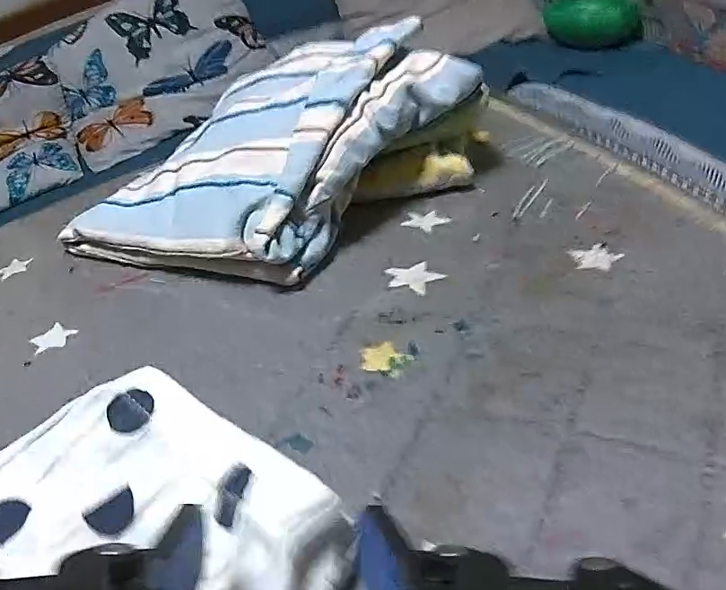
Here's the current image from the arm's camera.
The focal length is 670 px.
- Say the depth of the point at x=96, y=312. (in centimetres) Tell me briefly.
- The camera is 34.8 cm from the point at x=96, y=312.
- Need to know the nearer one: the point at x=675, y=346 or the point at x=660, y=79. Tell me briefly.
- The point at x=675, y=346 is nearer.
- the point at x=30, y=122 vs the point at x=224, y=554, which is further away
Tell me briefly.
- I think the point at x=30, y=122.
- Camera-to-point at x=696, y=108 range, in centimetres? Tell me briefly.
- Approximately 120.9 cm.
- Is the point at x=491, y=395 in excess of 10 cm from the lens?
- Yes.
